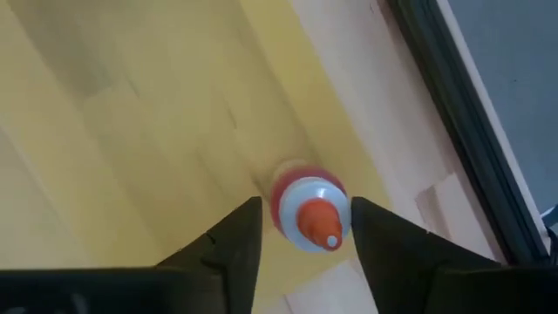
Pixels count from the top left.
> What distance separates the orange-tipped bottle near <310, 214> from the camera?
around 4.1 inches
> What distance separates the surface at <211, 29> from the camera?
around 7.4 inches
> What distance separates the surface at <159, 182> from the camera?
around 7.4 inches
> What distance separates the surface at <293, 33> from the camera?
around 7.8 inches
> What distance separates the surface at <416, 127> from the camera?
around 8.4 inches
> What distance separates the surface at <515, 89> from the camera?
around 38.0 inches
